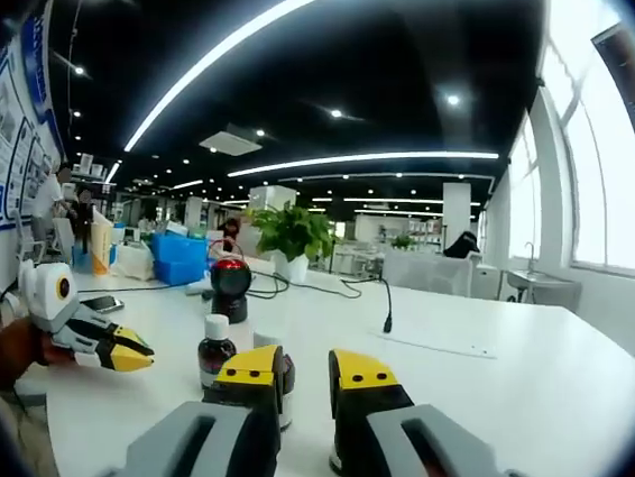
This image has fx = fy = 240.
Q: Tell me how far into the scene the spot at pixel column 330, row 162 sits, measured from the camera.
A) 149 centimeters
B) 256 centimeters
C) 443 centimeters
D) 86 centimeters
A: C
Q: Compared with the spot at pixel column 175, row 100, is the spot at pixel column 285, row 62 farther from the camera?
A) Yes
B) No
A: B
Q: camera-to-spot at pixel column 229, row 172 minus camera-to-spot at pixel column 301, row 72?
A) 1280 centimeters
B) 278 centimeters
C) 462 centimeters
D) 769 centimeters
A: B
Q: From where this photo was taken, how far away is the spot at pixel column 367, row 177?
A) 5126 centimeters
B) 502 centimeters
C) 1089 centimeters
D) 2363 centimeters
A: B
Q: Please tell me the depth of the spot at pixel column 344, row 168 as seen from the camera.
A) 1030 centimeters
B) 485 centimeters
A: B
